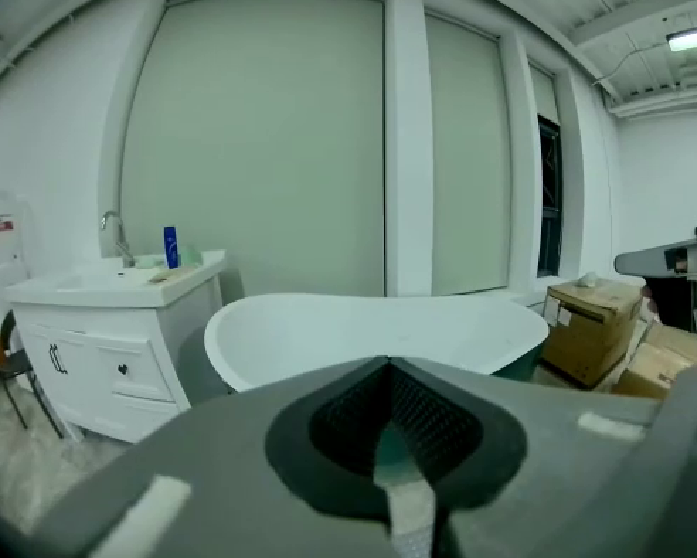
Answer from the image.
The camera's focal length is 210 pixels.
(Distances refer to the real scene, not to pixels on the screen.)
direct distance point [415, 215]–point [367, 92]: 29.5 in.
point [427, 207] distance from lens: 38.6 in.
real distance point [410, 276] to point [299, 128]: 37.5 in.
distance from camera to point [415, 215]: 38.7 in.
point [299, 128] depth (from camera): 36.5 in.
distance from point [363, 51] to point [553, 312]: 74.6 in.
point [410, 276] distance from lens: 41.4 in.
